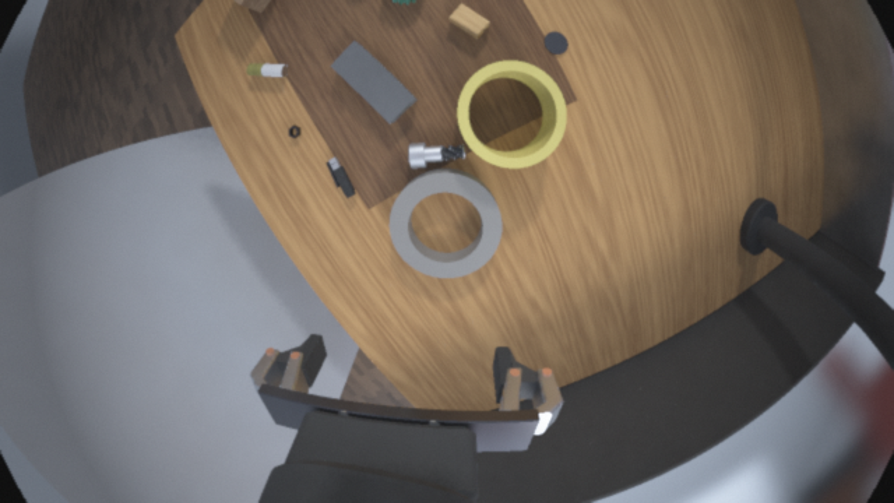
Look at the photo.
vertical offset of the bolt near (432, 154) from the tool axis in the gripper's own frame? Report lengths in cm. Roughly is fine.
up by 8 cm

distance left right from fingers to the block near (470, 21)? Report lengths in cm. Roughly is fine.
right by 4 cm

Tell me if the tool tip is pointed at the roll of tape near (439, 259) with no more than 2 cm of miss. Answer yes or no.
no

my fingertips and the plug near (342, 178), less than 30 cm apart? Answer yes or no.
yes

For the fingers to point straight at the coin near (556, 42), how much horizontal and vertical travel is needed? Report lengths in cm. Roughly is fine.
right by 12 cm / up by 20 cm

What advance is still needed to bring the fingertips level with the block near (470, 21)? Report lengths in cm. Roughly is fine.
around 18 cm

